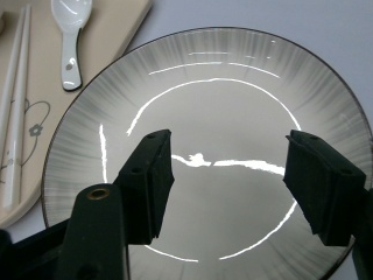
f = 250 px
depth at point (277, 62) = 170mm
the plate at pixel (211, 117) observed depth = 180mm
range to point (254, 41) = 175mm
the plate at pixel (211, 117) distance from point (152, 117) = 45mm
point (81, 147) depth value = 171mm
point (301, 154) z-depth = 86mm
farther one between point (152, 117) and point (156, 35) = point (156, 35)
point (37, 101) distance to camera = 225mm
